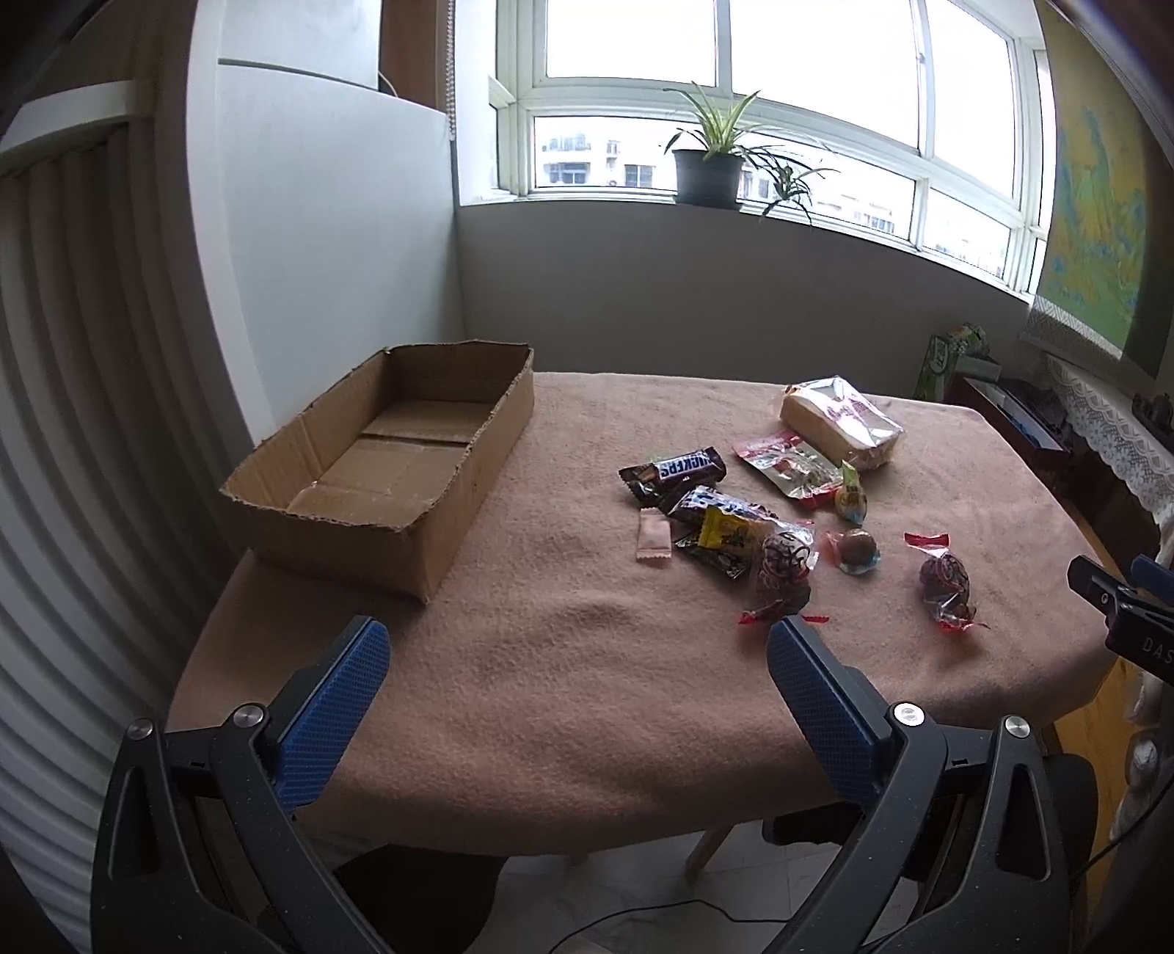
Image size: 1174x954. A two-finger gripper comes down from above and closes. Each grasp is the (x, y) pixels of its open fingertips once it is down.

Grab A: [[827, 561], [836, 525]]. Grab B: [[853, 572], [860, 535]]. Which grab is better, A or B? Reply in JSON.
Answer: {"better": "B", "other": "slips"}

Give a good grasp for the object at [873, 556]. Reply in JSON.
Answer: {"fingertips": [[842, 580], [867, 529]]}

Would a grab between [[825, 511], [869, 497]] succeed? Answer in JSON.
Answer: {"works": true}

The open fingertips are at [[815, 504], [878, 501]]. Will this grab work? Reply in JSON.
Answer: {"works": true}

